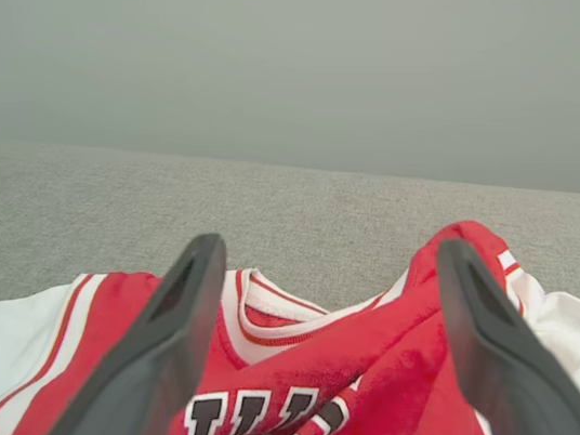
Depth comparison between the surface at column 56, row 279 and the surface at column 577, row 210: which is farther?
The surface at column 577, row 210.
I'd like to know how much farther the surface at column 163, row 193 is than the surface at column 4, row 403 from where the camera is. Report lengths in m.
0.168 m.
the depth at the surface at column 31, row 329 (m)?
0.266 m.
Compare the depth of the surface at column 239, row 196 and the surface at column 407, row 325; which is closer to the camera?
The surface at column 407, row 325.
